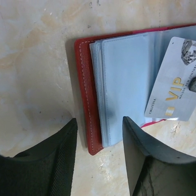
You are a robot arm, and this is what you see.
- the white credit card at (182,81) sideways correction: 8.4 cm right.
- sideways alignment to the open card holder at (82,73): 1.4 cm left.
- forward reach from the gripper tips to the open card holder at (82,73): 2.1 cm.
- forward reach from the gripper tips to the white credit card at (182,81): 4.8 cm.
